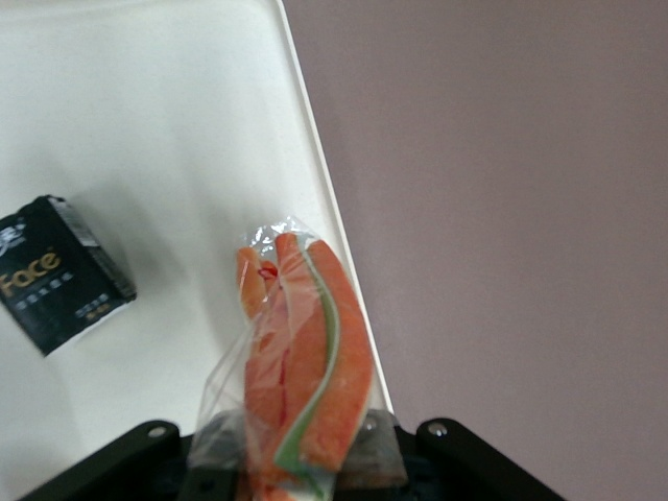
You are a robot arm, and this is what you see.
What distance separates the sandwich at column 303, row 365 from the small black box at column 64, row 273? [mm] 176 millimetres
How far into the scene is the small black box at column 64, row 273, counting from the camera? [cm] 21.5 centimetres
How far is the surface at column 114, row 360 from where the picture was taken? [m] 0.249 metres
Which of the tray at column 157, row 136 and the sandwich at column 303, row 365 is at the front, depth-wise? the sandwich
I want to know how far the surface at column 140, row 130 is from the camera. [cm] 25.4 centimetres
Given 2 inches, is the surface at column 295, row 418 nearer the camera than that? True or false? false
